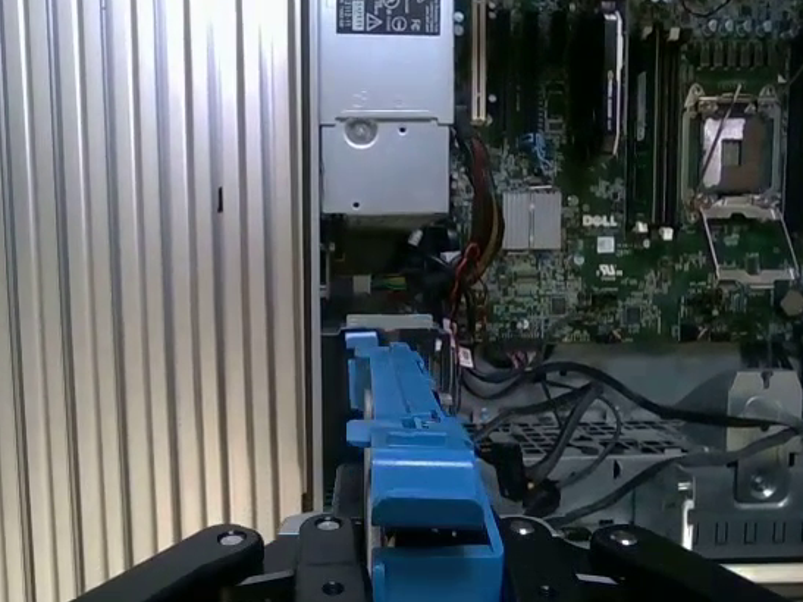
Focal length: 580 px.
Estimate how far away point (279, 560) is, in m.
0.109
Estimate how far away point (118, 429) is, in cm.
47.1
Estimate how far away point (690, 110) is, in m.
0.437
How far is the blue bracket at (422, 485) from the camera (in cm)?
10.9
